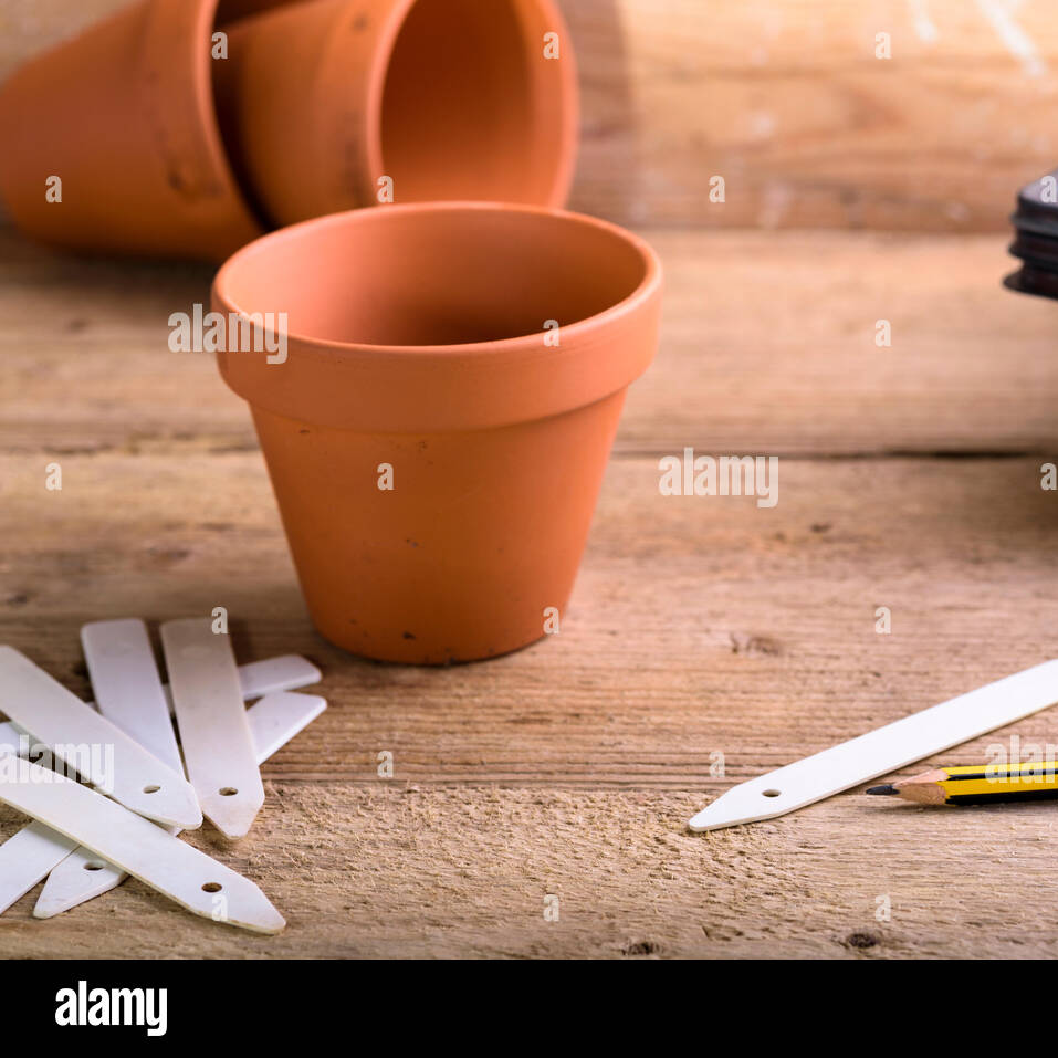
Q1. Could you tell me whether the terracotta flower pot at pixel <441, 410> would fit into a gap 55mm wide? Yes or no?
A1. no

Q2. how far is it the terracotta flower pot at pixel <441, 410> to the terracotta pot rim at pixel <461, 348>
(in millimeters) Answer in a sentence.
A2. It comes to 14mm.

Q3. Measure longest side of the terracotta pot rim at pixel <461, 348>. (in millimeters) Answer in a sentence.
A3. That's around 99mm.

